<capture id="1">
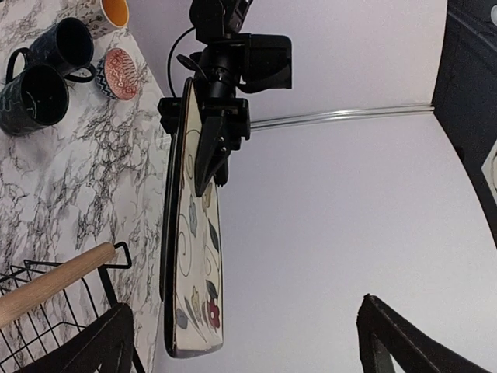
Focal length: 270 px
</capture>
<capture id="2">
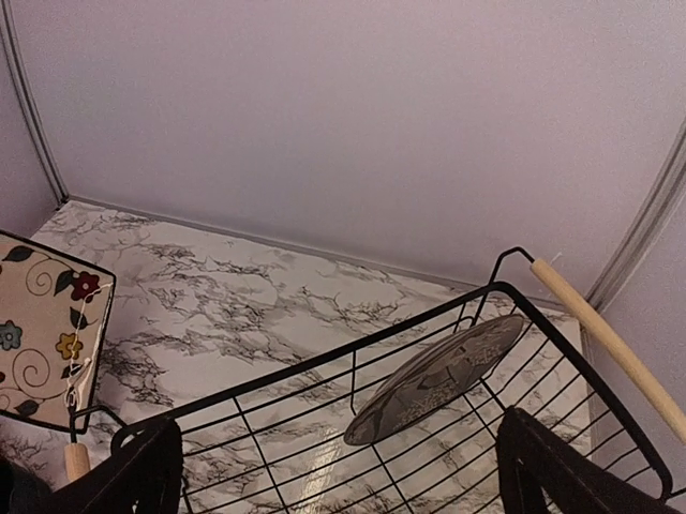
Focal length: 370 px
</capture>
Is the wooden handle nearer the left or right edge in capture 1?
left
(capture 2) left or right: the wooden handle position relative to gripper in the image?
right
